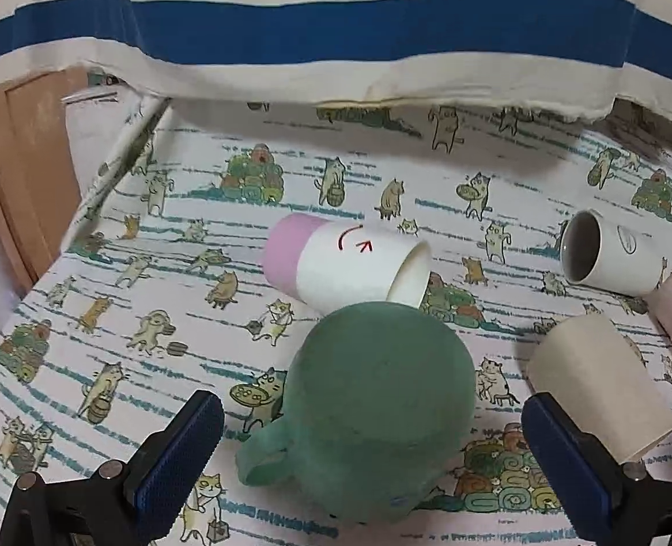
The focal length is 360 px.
The surface at [244, 219] and the white mug @ [608, 258]: distance, in centimetres? Digits only. Answer "none" if you can't see it. 38.7
What's the range from the camera to the surface at [93, 449], in centimetres? Digits only. 16.8
the depth at the green mug @ [377, 407], in centimetres? Digits only. Answer "none" if you can't see it. 11.9
